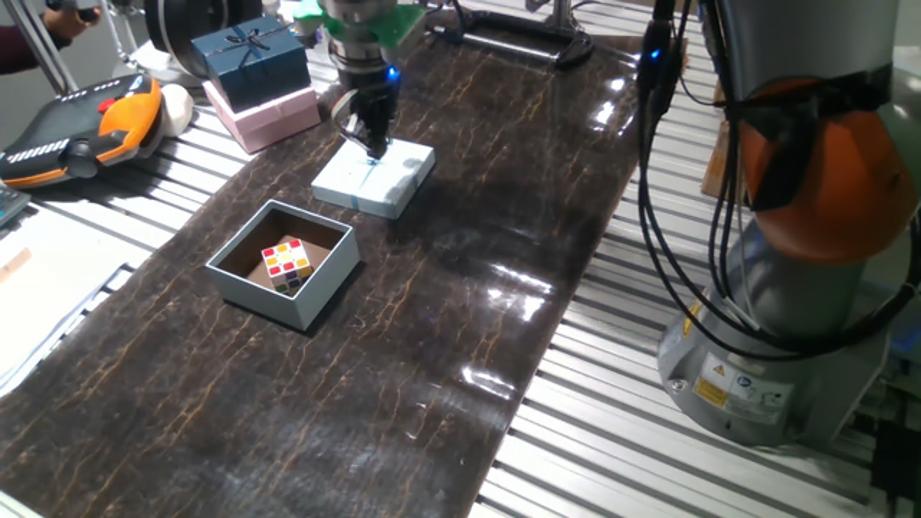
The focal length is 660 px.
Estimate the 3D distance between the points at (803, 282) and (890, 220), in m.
0.075
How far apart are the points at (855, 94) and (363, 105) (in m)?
0.578
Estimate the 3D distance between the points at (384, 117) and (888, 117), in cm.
62.7
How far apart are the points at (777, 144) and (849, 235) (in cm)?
8.4
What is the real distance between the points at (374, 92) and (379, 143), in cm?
11.3
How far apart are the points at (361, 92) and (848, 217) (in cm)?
58.0
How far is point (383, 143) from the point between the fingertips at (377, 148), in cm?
1.4
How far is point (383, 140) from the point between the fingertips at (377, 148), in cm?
1.9
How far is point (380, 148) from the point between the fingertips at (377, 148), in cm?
1.9
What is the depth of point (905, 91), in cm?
47.4
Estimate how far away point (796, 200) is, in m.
0.492
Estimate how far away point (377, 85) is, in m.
0.843
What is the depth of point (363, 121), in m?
0.920
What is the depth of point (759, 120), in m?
0.497
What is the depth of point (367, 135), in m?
0.904
